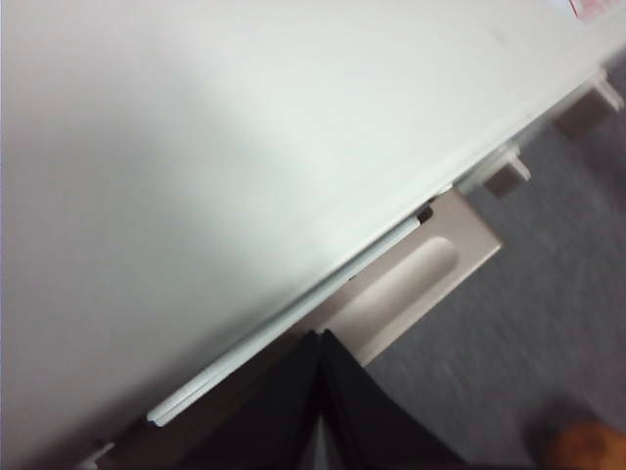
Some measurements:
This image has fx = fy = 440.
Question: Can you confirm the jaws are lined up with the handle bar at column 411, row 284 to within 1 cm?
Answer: no

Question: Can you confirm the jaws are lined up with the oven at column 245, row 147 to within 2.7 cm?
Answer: no

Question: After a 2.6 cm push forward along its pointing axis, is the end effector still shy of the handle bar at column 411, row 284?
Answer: no

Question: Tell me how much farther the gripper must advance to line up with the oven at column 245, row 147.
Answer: 0.8 in

